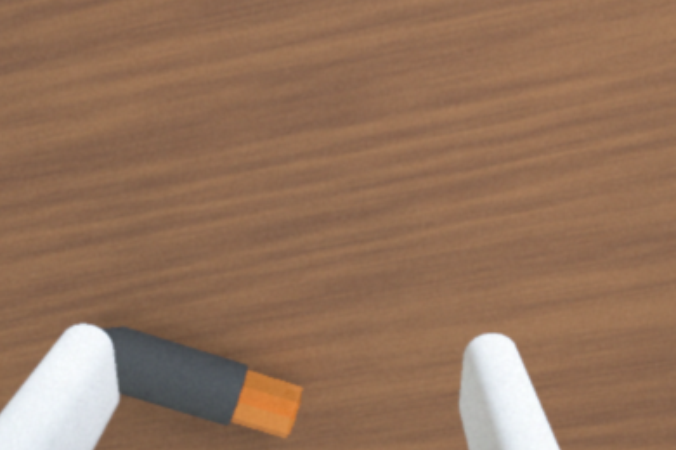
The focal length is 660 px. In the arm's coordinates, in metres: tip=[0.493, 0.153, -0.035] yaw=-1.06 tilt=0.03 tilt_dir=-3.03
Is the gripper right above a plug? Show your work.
Plug: pixel (201, 383)
Spot straight below the gripper: (308, 255)
Gap right in the picture ≈ -0.025 m
Gap up in the picture ≈ -0.028 m
Picture right, in the arm's axes = (cos(yaw), sin(yaw)) = (cos(-1.06), sin(-1.06)) = (0.489, -0.872)
Picture up, in the arm's axes = (-sin(yaw), cos(yaw)) = (0.872, 0.489)
Move = gap right × picture right + gap up × picture up = -0.025 × (0.489, -0.872) + (-0.028) × (0.872, 0.489) = (-0.037, 0.008) m
Target = tip + move = (0.493, 0.153) + (-0.037, 0.008) = (0.456, 0.161) m
Distance to move = √((-0.037)² + 0.008²) = 0.038 m
Lined up (within 0.02 m)? 0.038 ≥ 0.02, so no
